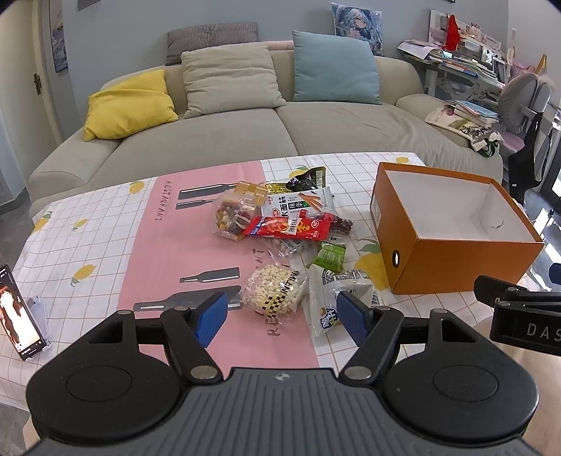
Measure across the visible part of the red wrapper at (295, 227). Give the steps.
Physical size ≈ 14.1 cm
Endpoints: (249, 225), (329, 230)
Size in the image = √((329 - 249)² + (230 - 225)²) = 80 px
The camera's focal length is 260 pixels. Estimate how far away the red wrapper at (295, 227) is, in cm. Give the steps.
Distance = focal length × physical size / size in the image = 260 × 14.1 / 80 = 45.8 cm
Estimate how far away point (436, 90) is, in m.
1.331
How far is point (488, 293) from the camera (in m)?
0.131
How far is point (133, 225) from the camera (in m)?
0.507
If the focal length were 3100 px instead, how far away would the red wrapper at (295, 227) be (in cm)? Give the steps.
Distance = focal length × physical size / size in the image = 3100 × 14.1 / 80 = 546.4 cm
